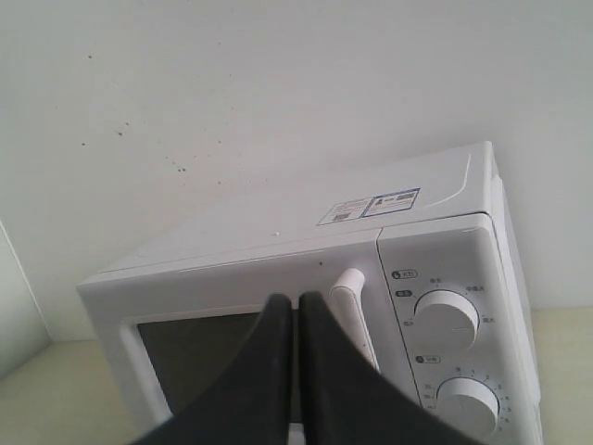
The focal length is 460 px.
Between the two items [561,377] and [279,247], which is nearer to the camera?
[279,247]

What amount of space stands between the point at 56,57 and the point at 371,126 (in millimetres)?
583

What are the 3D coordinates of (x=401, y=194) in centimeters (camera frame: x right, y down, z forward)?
(10.6, -0.9, 45.4)

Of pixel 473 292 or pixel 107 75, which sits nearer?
pixel 473 292

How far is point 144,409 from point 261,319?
1.653 feet

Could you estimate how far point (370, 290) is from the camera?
364 millimetres

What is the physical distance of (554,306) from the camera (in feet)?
2.10

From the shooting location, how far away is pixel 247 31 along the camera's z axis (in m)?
0.68

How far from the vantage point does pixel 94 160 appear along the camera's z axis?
0.87 meters

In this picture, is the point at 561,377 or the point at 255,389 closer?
the point at 255,389

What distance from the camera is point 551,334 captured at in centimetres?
59.5

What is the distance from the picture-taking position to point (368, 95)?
63.9 cm

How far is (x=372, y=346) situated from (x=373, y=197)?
0.16 metres

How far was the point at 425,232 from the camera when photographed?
33.7cm

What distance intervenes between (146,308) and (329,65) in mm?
403

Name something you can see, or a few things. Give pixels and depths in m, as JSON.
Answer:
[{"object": "door", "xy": [195, 362], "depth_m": 0.483}, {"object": "handle", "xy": [352, 311], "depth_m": 0.339}]

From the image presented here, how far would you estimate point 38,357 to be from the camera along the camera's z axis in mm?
1053

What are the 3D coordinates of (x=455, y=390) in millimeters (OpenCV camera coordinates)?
(122, 143, 351)
